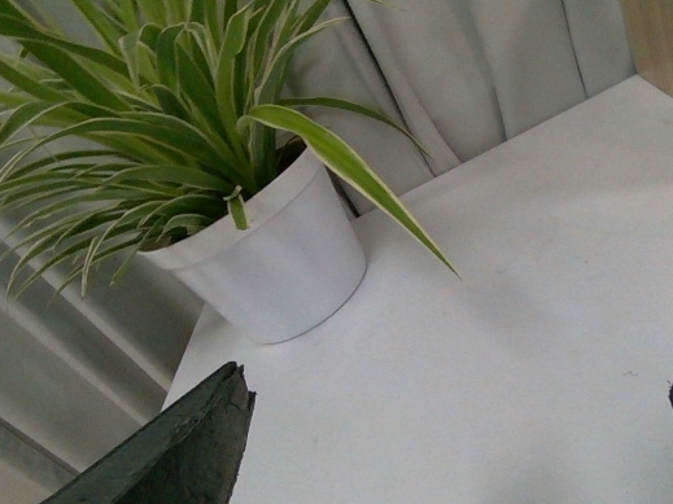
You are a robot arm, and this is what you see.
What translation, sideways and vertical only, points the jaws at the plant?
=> 15.3 centimetres left, 0.4 centimetres up
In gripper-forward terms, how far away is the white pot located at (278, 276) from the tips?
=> approx. 28.8 centimetres
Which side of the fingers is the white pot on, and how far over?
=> 11.1 centimetres left
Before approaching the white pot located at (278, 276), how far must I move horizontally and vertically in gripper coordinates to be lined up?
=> 11.1 centimetres left, 13.9 centimetres down
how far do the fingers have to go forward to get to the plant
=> approx. 26.1 centimetres
